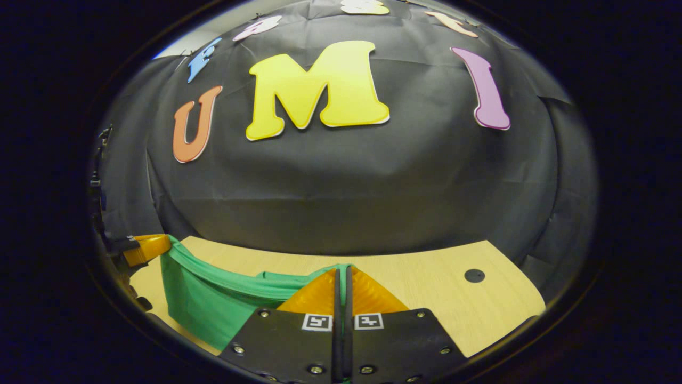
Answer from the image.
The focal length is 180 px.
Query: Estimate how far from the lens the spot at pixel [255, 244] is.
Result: ~17.9 inches
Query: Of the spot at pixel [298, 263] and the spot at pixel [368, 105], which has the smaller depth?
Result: the spot at pixel [368, 105]
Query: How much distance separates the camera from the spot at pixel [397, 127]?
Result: ~12.8 inches
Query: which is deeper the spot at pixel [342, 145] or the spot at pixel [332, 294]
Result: the spot at pixel [342, 145]
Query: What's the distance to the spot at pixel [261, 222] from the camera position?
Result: ~16.8 inches
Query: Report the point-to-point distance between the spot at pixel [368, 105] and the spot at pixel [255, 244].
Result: ~20.5 inches
